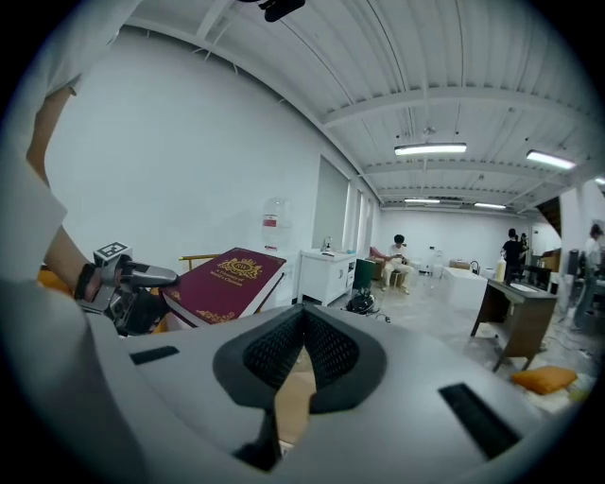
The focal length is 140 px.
Based on this photo, what's the distance between the point at (261, 153) and the point at (373, 127)?
A: 3.0 ft
B: 6.6 ft
Answer: B
Which one's further back, the point at (425, 269) or the point at (373, 127)?
A: the point at (373, 127)
B: the point at (425, 269)
Answer: B
Let me know the depth of the point at (305, 243).
A: 7.0 ft
B: 4.5 ft
Answer: A
Work out which of the point at (367, 125) and the point at (370, 165) is closer to the camera.
A: the point at (370, 165)
B: the point at (367, 125)
Answer: B
